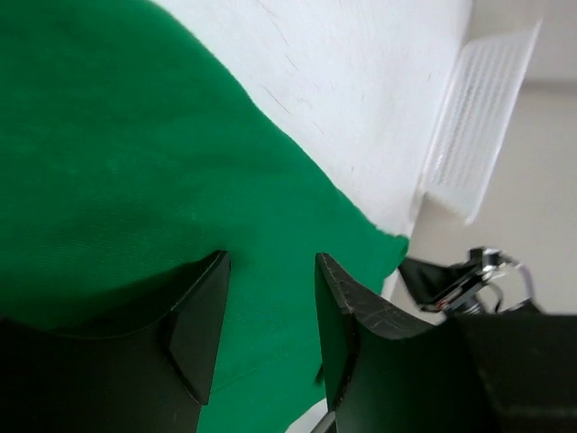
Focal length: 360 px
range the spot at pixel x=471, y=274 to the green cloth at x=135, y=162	56.6 cm
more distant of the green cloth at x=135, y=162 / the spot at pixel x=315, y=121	the spot at pixel x=315, y=121
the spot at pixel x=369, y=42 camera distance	22.9 cm
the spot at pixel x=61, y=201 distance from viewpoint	8.4 cm
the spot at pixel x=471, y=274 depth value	54.3 cm
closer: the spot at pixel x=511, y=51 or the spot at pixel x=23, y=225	the spot at pixel x=23, y=225
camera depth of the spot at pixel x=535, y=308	52.3 cm
